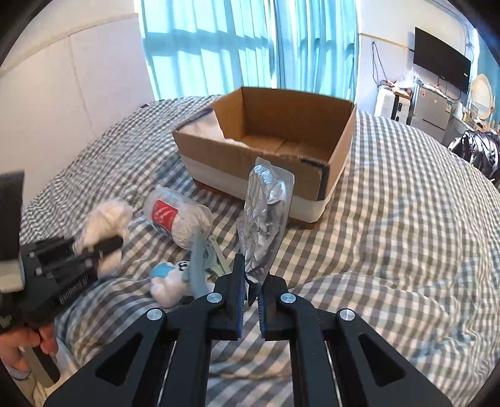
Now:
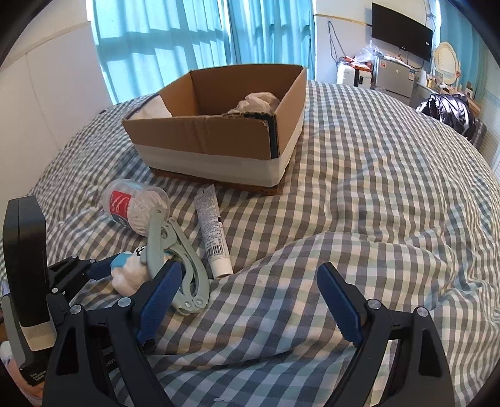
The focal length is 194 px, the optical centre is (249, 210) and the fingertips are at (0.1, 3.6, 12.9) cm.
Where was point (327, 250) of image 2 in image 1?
[350, 291]
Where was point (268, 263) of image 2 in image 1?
[298, 295]
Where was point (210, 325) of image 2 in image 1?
[241, 342]
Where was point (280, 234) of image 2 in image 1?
[311, 269]
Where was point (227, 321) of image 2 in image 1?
[256, 341]
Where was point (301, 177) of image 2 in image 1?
[338, 216]
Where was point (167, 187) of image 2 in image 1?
[209, 202]
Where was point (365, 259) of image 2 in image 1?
[380, 303]
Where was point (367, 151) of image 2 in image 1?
[400, 196]
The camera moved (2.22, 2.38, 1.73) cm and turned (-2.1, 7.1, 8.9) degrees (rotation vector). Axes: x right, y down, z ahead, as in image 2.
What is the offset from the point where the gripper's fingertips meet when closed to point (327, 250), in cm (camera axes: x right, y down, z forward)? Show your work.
Match in image 1: (350, 291)
Lens distortion: too large to triangulate
Depth by eye ≈ 15.7 cm
Right of the camera ≈ 6.9 cm
Down from the camera ≈ 3.5 cm
Offset = (right, down, depth) − fingertips = (6.9, 3.5, 15.7) − (0.1, 3.6, 12.9) = (6.8, -0.1, 2.8) cm
Between the fingers? no
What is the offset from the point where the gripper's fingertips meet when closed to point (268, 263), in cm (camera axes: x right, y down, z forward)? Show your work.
Match in image 1: (298, 295)
Lens distortion: too large to triangulate
Depth by eye ≈ 16.6 cm
Right of the camera ≈ 1.7 cm
Down from the camera ≈ 4.7 cm
Offset = (right, down, depth) − fingertips = (1.7, 4.7, 16.6) − (0.1, 3.6, 12.9) = (1.6, 1.1, 3.7) cm
Between the fingers? no
